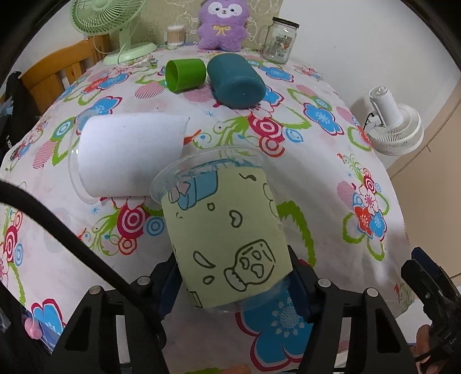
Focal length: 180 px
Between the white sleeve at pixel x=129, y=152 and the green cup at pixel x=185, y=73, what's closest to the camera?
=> white sleeve
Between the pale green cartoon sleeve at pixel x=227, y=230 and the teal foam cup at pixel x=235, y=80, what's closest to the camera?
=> pale green cartoon sleeve
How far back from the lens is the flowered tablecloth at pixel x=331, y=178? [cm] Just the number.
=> 18.6
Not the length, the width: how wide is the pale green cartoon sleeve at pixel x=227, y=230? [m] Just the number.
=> 0.056
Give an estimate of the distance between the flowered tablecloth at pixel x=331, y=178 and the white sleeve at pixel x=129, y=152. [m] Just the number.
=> 0.203
